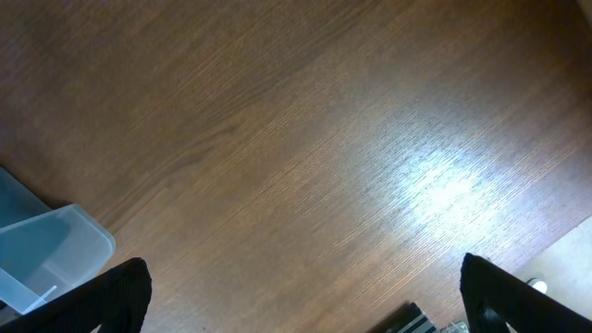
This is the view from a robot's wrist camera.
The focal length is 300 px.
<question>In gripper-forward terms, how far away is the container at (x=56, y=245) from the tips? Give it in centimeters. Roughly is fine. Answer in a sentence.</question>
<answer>The fingertips would draw level with the container at (x=56, y=245) after a forward move of 18 centimeters.</answer>
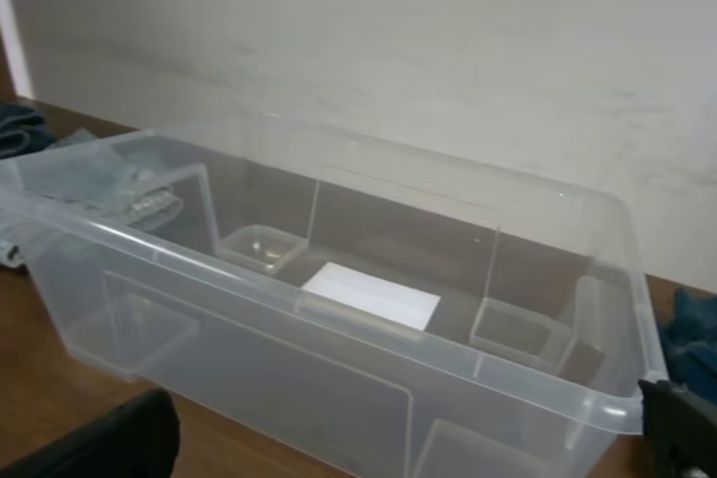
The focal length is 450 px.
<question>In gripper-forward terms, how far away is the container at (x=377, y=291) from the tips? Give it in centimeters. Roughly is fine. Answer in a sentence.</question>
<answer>The fingertips would draw level with the container at (x=377, y=291) after a forward move of 31 centimeters.</answer>
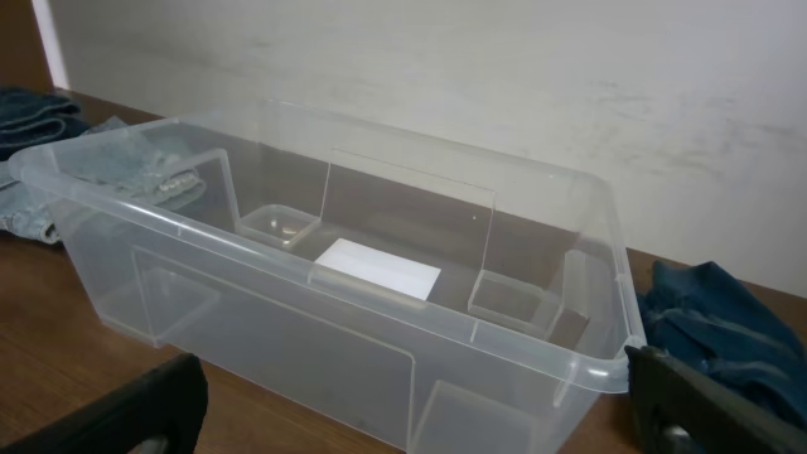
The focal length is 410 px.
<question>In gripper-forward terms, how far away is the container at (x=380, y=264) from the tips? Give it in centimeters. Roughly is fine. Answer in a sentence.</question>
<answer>The fingertips would draw level with the container at (x=380, y=264) after a forward move of 31 centimeters.</answer>
